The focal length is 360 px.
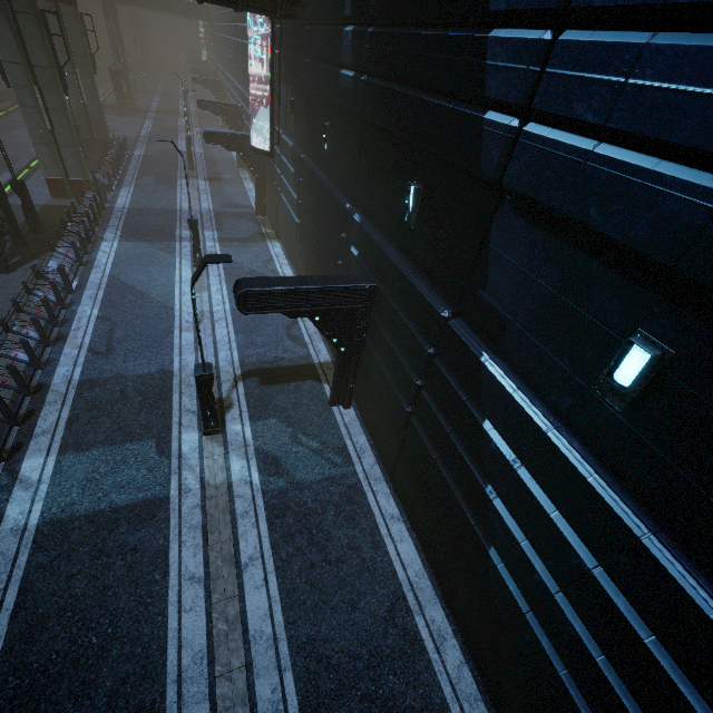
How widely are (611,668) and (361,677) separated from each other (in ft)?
15.7

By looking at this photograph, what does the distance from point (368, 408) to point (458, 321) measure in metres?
5.68

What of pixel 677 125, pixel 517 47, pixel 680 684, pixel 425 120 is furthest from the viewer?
pixel 425 120

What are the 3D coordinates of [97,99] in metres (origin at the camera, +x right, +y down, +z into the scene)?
(-19.95, -19.77, 27.45)

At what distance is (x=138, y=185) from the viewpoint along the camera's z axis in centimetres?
2580

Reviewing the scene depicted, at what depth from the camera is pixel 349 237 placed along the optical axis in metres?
11.5

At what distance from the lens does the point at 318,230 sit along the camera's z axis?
14.2 meters

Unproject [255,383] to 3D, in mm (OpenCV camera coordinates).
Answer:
(-3617, 979, 12789)

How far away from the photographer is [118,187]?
979 inches

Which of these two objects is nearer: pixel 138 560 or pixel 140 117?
pixel 138 560

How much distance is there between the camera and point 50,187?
70.4ft

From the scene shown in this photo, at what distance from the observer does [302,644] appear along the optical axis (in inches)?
292

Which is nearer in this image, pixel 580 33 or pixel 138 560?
pixel 580 33

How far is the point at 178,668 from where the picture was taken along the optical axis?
6.84 meters

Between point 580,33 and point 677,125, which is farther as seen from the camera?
point 580,33

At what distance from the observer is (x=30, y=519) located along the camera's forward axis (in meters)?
8.38

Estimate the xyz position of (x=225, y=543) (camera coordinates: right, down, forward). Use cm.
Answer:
(-317, 452, 863)

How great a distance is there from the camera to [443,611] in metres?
8.27

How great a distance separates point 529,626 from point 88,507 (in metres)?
9.88

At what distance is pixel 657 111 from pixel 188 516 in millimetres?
11046

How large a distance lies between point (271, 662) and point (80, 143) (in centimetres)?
3514

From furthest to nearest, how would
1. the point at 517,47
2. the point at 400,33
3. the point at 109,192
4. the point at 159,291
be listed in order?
the point at 109,192 → the point at 159,291 → the point at 400,33 → the point at 517,47

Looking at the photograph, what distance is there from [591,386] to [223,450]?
31.0 feet
